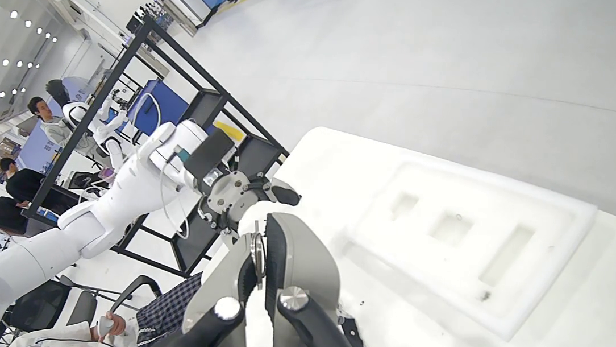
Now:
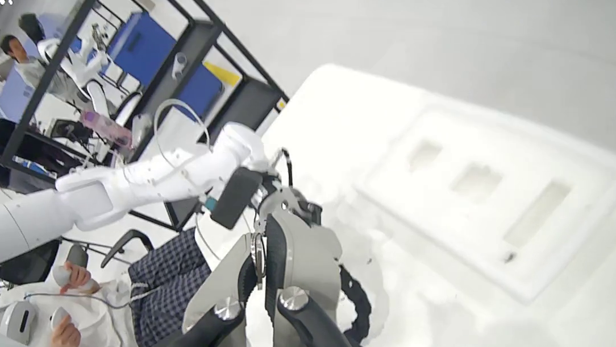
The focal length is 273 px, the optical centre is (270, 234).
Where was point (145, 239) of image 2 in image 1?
[154, 285]
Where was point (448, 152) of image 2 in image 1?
[424, 202]
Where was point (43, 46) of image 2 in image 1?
[68, 108]
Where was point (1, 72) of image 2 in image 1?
[25, 128]
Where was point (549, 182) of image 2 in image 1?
[513, 227]
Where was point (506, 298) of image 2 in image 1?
[486, 335]
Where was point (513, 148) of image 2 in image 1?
[480, 197]
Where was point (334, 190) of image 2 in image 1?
[328, 238]
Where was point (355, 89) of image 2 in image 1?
[343, 147]
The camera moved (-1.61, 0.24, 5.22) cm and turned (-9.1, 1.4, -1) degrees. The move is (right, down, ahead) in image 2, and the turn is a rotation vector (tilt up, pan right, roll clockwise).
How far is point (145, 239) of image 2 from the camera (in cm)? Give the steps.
In image 1: (154, 285)
Lens distortion: small
Corrected for the turn = (154, 285) rotated by (9.1, -1.4, 1) degrees = (148, 239)
Shift in x = 148 - 145 = 3 px, too small to triangulate
Estimated depth ≈ 107.1 cm
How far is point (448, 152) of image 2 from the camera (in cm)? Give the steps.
In image 1: (424, 202)
Lens distortion: too large to triangulate
Estimated depth ≈ 41.1 cm
